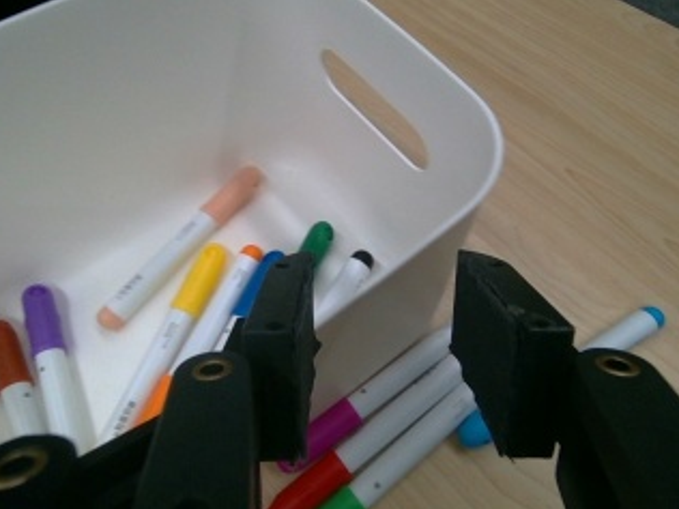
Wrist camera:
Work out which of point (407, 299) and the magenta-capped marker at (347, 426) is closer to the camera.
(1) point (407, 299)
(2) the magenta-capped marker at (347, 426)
1

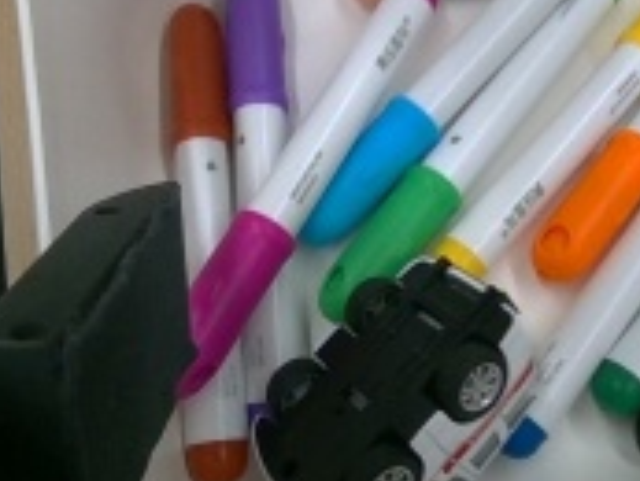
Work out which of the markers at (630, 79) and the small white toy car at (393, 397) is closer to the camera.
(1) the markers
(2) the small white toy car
2

